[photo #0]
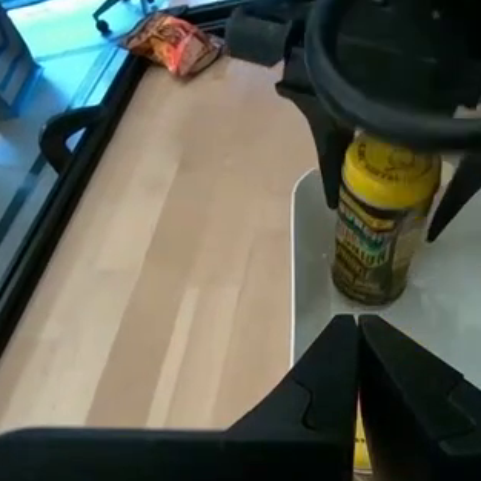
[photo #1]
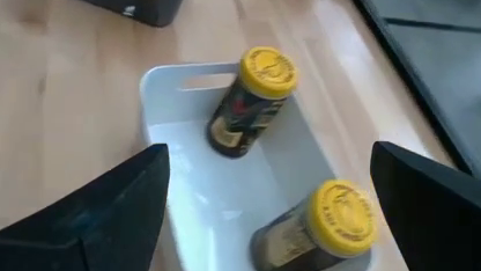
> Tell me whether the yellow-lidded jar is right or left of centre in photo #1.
right
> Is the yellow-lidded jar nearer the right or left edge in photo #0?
right
